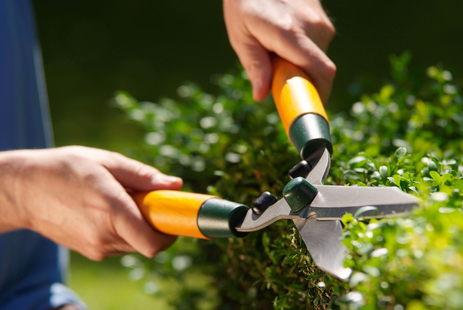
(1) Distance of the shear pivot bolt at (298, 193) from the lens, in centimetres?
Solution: 59.5
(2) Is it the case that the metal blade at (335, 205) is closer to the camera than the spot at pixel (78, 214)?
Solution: yep
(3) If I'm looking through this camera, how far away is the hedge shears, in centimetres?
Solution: 59.5
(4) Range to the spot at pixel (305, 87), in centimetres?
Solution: 71.6
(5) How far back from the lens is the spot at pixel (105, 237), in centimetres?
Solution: 72.0
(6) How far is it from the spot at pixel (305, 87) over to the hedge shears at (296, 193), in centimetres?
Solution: 16.2
